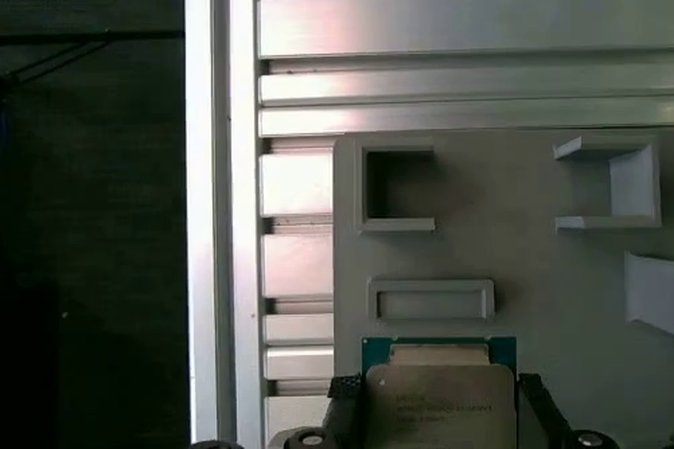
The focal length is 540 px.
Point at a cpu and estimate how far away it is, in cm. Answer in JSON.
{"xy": [439, 432], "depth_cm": 14.9}
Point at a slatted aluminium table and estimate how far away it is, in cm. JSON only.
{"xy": [515, 10], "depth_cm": 27.1}
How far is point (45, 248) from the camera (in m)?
1.096
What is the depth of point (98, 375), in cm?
107.7
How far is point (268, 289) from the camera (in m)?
0.265
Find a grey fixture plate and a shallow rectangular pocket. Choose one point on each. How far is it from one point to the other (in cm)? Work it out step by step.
Grey fixture plate: pixel (571, 265), depth ≈ 25.8 cm
Shallow rectangular pocket: pixel (431, 300), depth ≈ 24.9 cm
Difference in the image plane ≈ 7.0 cm
Depth difference = 25.8 - 24.9 = 0.9 cm
Straight-line distance = √(difference in the image plane² + depth difference²) = √(7.0² + 0.9²) = 7.1 cm
